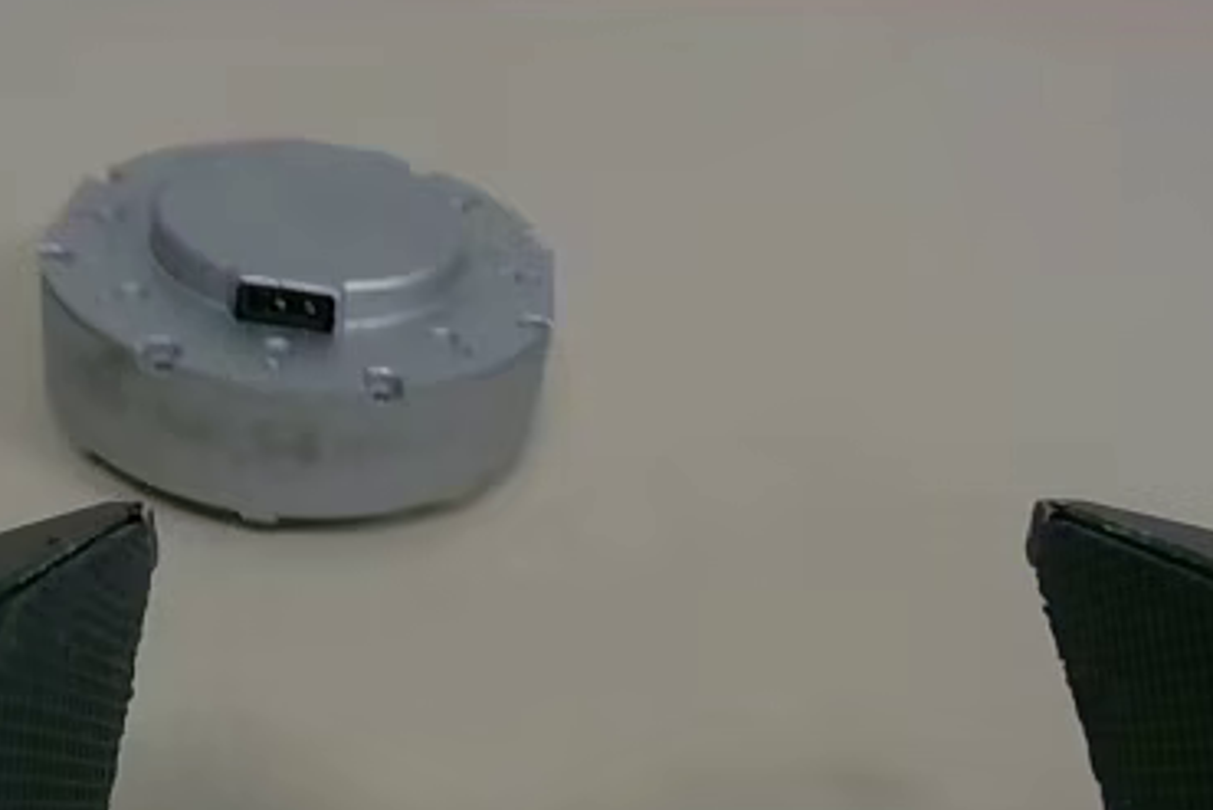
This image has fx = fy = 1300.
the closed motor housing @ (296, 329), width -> 7.8 cm
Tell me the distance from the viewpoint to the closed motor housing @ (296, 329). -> 19.2 cm
